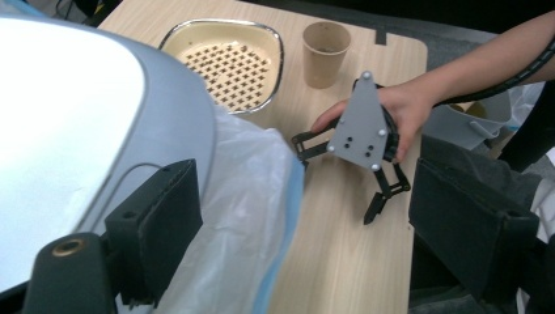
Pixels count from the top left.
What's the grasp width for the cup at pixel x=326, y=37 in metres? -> about 0.059 m
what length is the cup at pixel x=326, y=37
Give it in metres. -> about 0.097 m
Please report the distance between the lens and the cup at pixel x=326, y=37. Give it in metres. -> about 0.442 m
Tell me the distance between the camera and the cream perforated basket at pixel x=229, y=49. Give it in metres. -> about 0.369 m
